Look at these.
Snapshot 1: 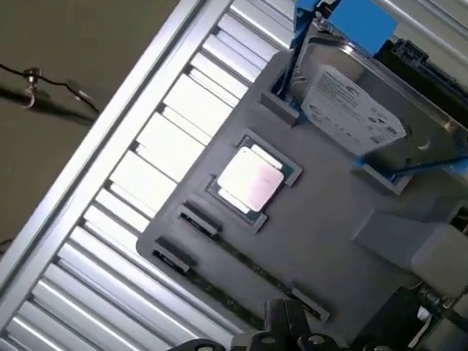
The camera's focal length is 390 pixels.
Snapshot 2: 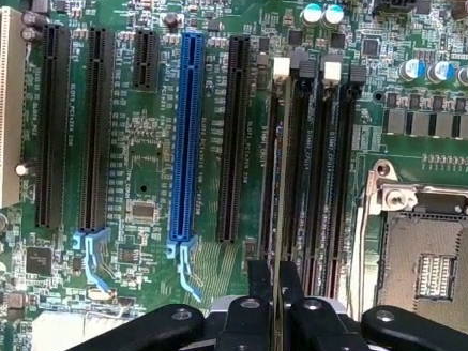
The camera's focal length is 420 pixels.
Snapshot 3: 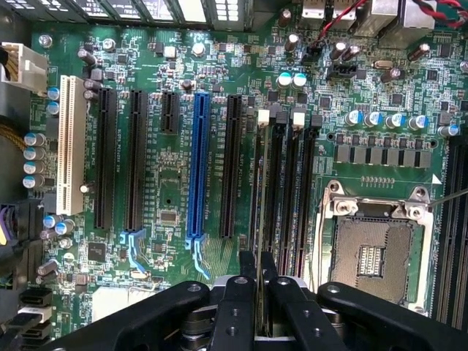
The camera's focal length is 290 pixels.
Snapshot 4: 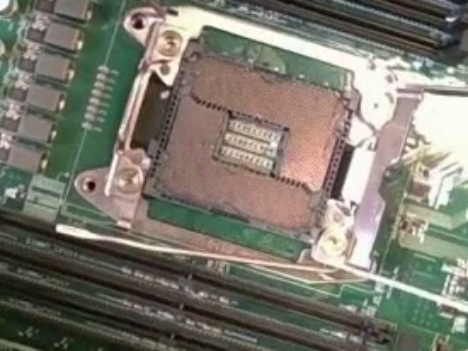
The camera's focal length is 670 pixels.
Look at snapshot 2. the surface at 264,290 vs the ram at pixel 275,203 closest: the surface at 264,290
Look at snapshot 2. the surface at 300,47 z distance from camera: 0.185 metres
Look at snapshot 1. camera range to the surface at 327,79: 0.215 metres
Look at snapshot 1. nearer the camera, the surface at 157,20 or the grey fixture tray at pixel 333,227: the grey fixture tray at pixel 333,227
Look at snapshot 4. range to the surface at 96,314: 0.215 metres
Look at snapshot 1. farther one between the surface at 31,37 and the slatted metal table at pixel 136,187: the surface at 31,37
